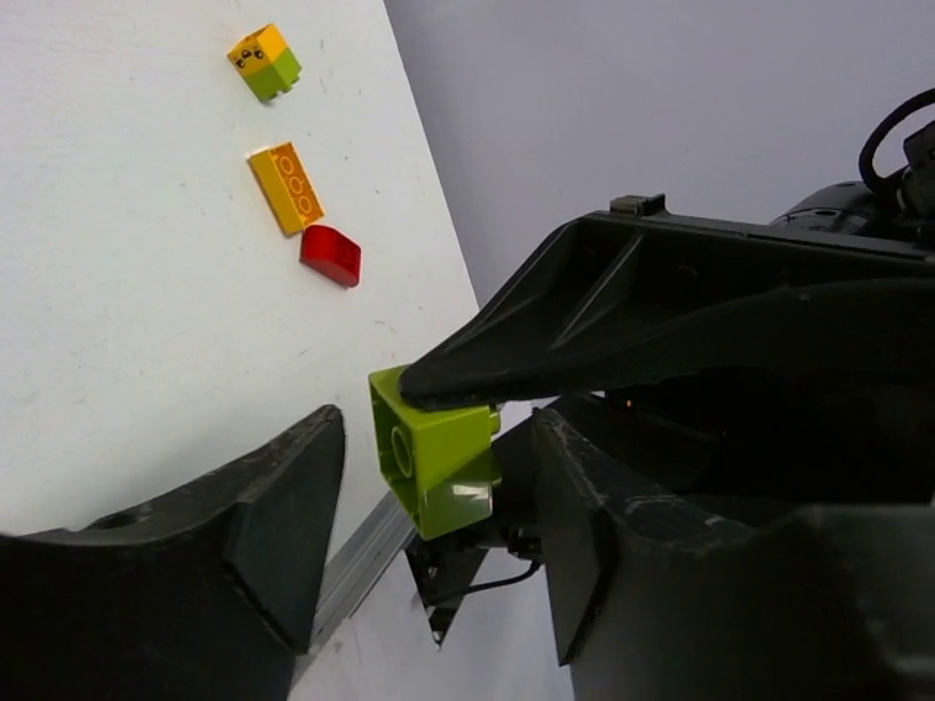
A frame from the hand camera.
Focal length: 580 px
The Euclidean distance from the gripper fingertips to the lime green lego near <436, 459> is 2.0 centimetres.
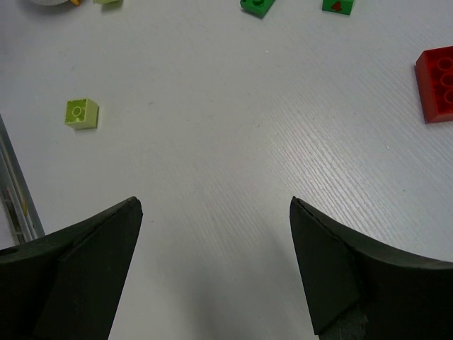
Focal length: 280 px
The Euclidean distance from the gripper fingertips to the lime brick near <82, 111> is 27.9 centimetres.
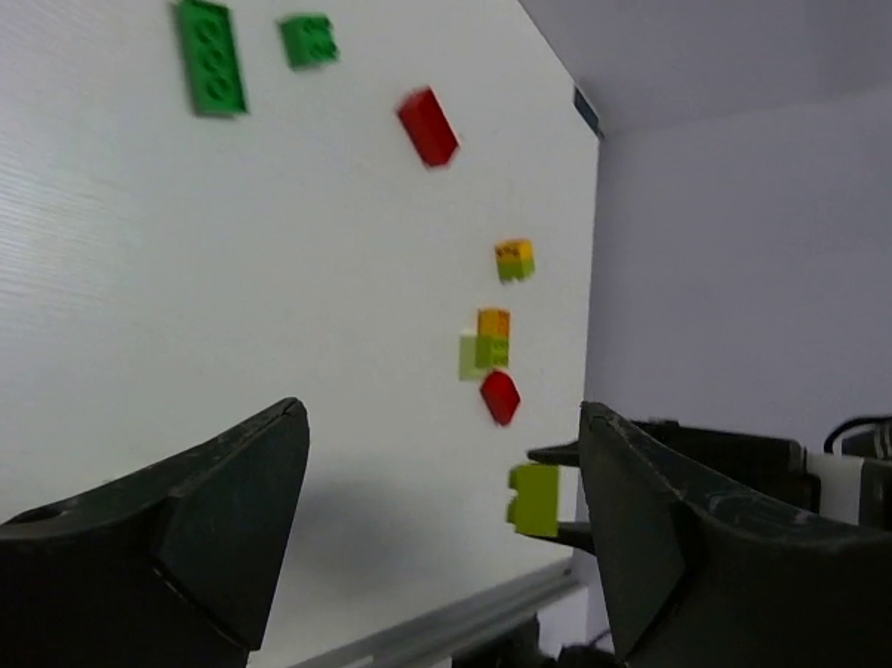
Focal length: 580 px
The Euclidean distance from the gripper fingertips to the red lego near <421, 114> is 42.3 centimetres.
